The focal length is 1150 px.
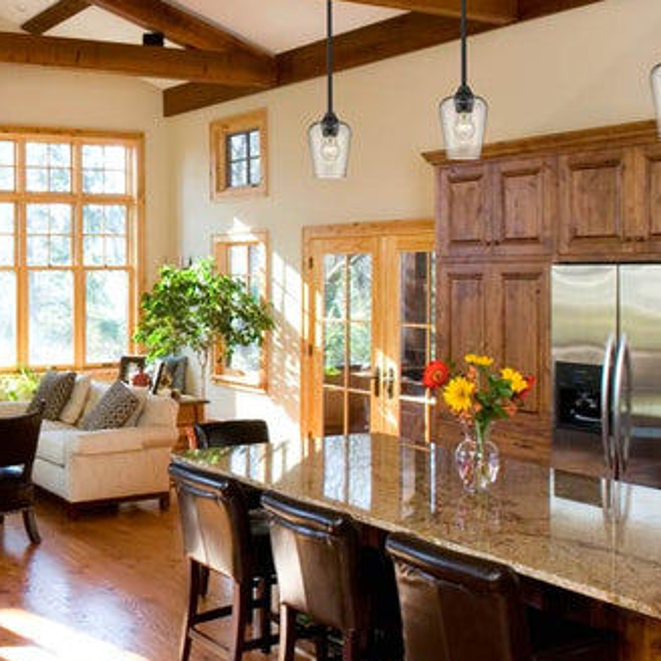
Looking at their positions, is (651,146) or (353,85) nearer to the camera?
(651,146)

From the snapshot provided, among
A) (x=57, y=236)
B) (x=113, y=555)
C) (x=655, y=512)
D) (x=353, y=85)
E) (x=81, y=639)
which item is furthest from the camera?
(x=57, y=236)

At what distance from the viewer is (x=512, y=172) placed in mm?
6114

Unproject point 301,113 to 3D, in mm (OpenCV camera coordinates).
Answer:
(-236, -1739, 9126)

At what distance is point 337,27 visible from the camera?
8.48m

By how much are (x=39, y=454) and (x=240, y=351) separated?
2.31m

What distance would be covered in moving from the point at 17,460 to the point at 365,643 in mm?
3610

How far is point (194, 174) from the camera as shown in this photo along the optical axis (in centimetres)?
1080

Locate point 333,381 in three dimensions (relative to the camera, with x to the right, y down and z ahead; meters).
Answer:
(0.02, 0.39, 8.76)

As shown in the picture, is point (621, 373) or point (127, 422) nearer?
point (621, 373)

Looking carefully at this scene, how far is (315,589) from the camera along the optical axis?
3.91 m

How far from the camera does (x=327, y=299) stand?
8855mm

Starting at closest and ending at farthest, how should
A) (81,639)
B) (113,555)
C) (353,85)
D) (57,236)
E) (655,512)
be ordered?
(655,512) → (81,639) → (113,555) → (353,85) → (57,236)

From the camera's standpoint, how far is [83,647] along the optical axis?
17.0 ft

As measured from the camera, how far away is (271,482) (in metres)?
4.42

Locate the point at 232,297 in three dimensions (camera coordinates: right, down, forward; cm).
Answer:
(-82, -28, 960)

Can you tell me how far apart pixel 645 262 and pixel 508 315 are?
1.00m

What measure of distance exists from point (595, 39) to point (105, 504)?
4.42 meters

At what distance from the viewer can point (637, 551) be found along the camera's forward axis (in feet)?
11.4

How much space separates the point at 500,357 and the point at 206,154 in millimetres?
5051

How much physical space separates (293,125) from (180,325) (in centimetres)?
191

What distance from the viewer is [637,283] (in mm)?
5368

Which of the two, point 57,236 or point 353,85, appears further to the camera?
point 57,236
